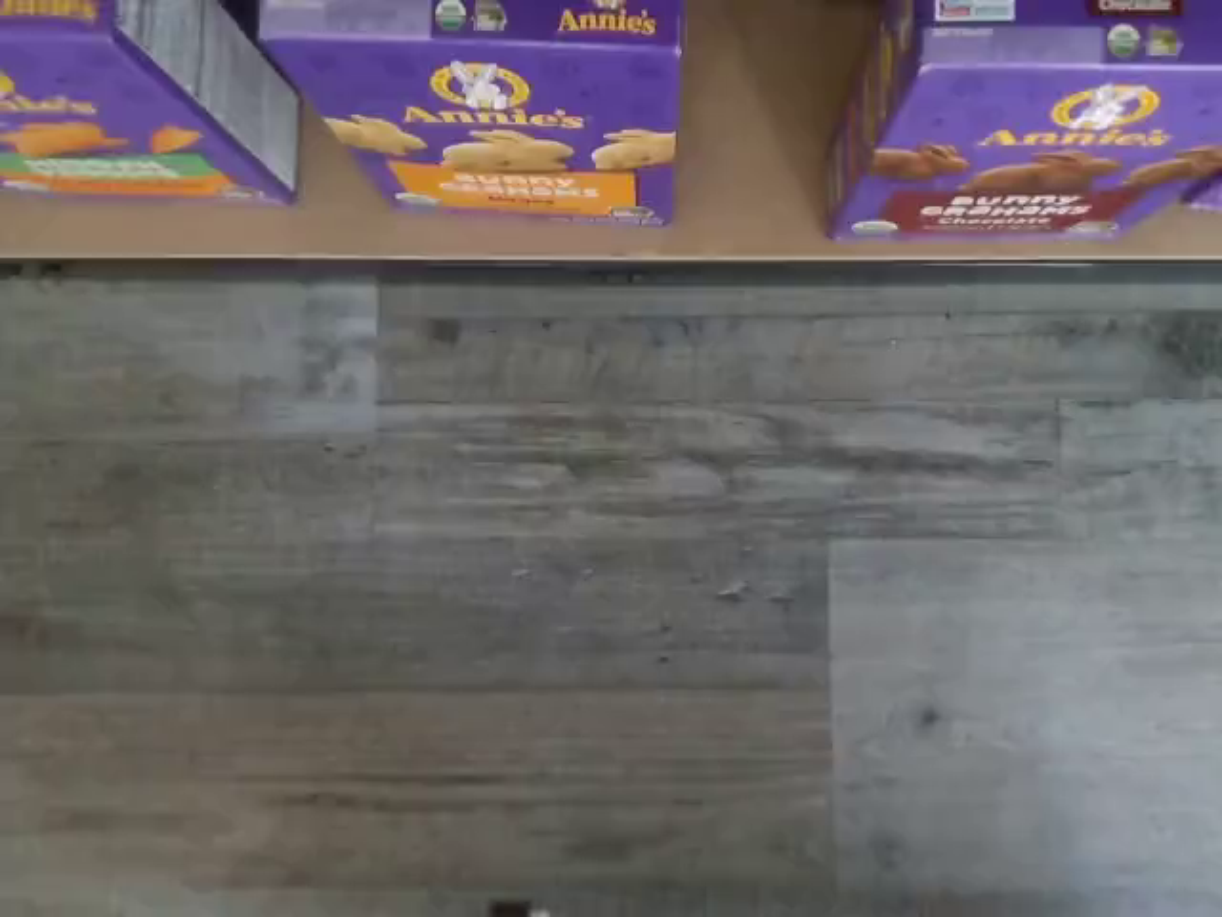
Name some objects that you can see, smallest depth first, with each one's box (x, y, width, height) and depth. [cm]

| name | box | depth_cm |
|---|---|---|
| purple cracker box | [829, 0, 393, 239] | 40.6 |
| purple cracker box | [260, 0, 424, 225] | 41.6 |
| purple cracker box | [0, 0, 300, 203] | 42.8 |

